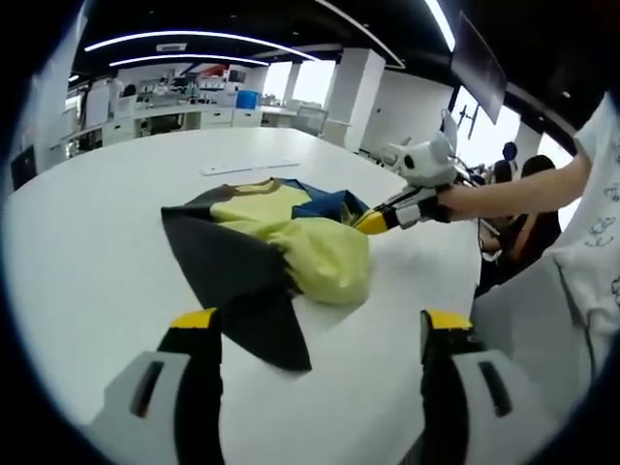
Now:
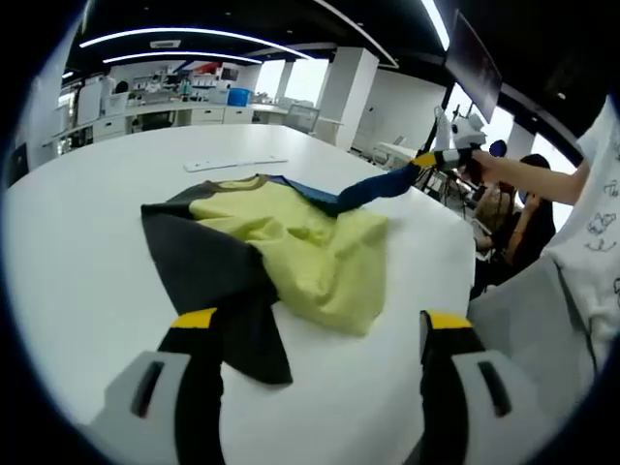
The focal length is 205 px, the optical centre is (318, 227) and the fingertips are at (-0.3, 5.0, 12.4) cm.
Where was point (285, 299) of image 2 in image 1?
[306, 293]
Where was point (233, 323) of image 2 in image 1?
[257, 316]
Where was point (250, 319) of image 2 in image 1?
[273, 312]
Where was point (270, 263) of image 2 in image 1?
[291, 261]
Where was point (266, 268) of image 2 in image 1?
[288, 266]
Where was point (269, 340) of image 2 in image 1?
[290, 331]
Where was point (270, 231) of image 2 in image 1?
[290, 231]
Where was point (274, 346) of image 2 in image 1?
[295, 336]
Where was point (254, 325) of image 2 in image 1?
[277, 317]
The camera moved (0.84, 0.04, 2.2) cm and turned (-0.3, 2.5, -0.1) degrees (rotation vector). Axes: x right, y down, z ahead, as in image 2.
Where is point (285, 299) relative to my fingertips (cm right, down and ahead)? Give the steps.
Same point in image 1: (306, 293)
Lens distortion: too large to triangulate
Depth ~ 19.3 cm
Right of the camera ~ -3.3 cm
Down from the camera ~ 7.2 cm
Offset = (right, down, depth) - fingertips = (-3.3, 7.2, 19.3) - (-0.3, 5.0, 12.4) = (-3.0, 2.2, 6.9) cm
Would closing now pinch that exact spot? no
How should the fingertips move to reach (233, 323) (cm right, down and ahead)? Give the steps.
Same point in image 1: (257, 316)
Lens distortion: too large to triangulate
Depth ~ 16.3 cm
Right of the camera ~ -7.8 cm
Down from the camera ~ 8.9 cm
Offset = (right, down, depth) - fingertips = (-7.8, 8.9, 16.3) - (-0.3, 5.0, 12.4) = (-7.5, 3.9, 3.9) cm
Would closing now pinch that exact spot? no
